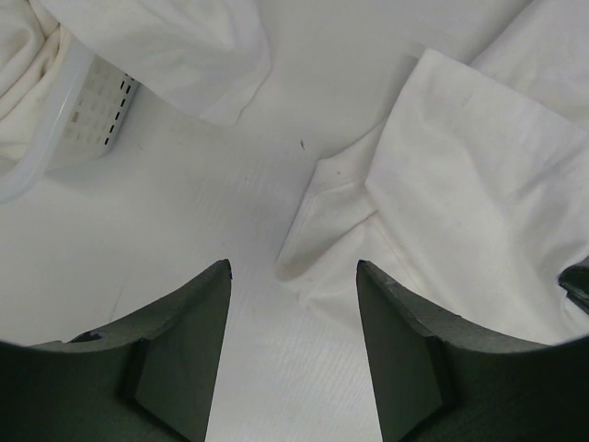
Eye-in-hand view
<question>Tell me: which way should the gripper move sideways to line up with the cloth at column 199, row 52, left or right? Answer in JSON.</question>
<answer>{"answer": "left"}</answer>
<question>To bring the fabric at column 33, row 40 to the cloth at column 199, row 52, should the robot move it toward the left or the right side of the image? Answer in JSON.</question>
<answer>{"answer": "right"}</answer>
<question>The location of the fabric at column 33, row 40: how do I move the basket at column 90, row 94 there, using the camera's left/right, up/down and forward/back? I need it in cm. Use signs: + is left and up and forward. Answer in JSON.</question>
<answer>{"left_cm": 0.8, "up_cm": 1.4, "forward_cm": -3.5}</answer>
